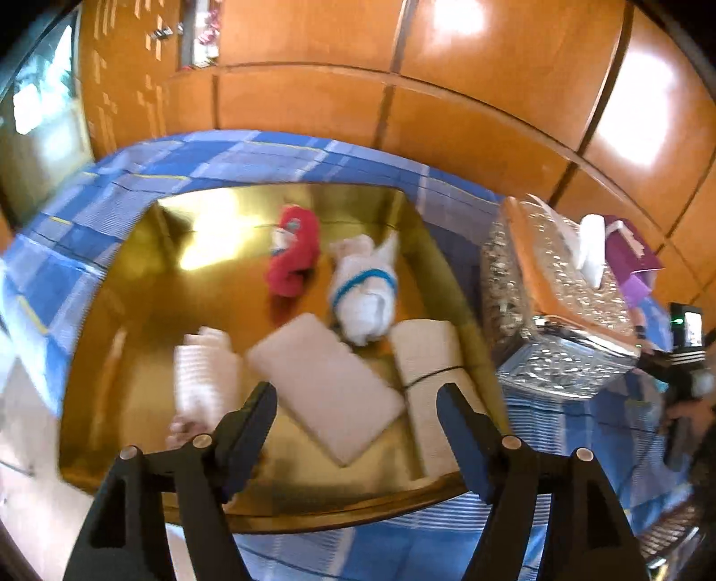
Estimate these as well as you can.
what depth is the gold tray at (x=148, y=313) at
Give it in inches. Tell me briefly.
Measured from the camera, the gold tray at (x=148, y=313) is 7.7 inches away.
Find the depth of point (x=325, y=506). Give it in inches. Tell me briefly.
The distance between the lens and point (x=325, y=506) is 5.4 inches.
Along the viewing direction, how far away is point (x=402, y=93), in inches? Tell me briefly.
Seen from the camera, point (x=402, y=93) lies at a depth of 14.6 inches.
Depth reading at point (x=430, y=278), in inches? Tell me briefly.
The camera sees point (x=430, y=278) at a depth of 8.9 inches.
